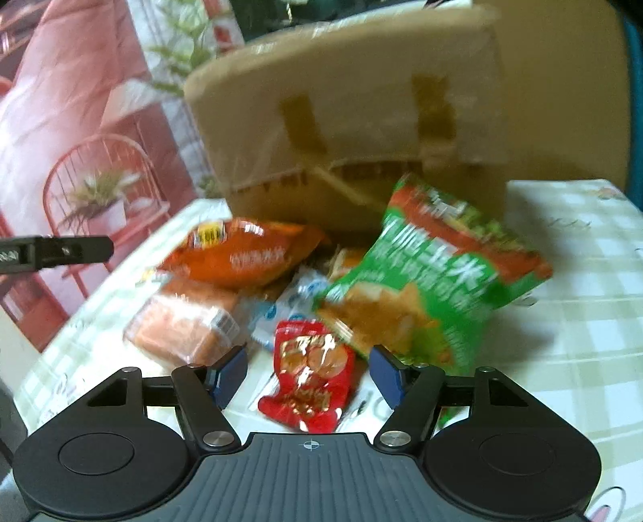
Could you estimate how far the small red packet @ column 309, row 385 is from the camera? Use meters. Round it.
about 0.19 metres

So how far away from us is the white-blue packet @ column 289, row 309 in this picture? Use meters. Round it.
about 0.25 metres

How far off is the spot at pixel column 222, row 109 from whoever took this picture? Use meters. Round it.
about 0.25 metres

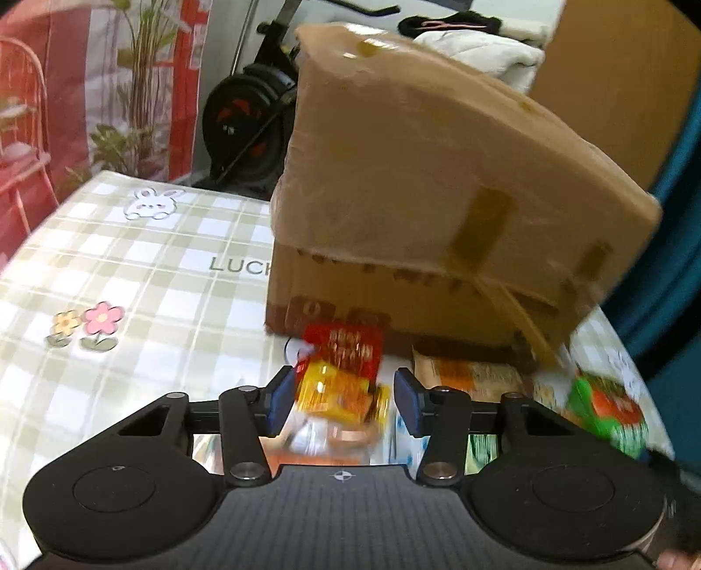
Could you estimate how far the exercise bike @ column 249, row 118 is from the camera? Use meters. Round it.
about 1.06 metres

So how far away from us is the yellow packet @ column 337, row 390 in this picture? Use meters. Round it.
about 0.25 metres

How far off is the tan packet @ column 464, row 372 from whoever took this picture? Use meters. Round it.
about 0.27 metres

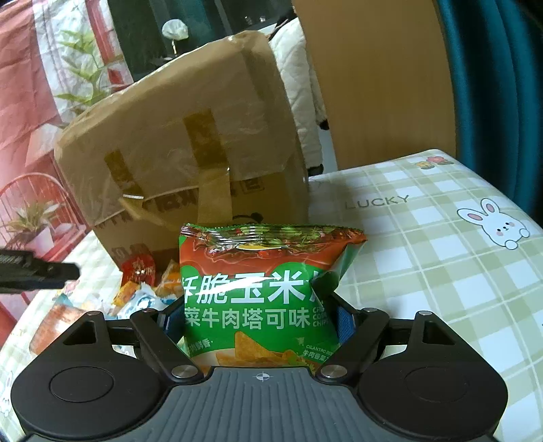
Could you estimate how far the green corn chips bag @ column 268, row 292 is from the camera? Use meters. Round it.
about 0.10 metres

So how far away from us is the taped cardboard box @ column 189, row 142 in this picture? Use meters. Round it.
about 0.21 metres

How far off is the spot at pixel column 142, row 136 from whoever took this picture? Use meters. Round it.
about 0.21 metres

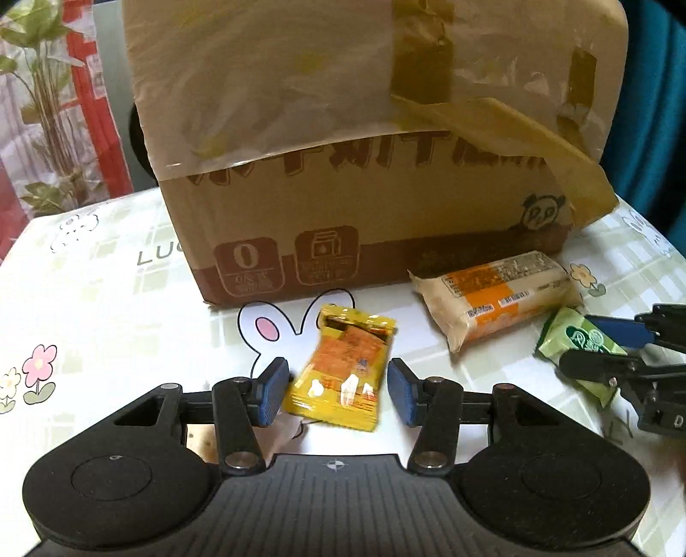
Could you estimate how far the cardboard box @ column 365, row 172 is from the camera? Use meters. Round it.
about 0.15 metres

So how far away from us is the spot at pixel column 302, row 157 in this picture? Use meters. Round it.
about 0.14 metres

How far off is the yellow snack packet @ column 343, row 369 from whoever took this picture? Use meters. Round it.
about 0.17 metres

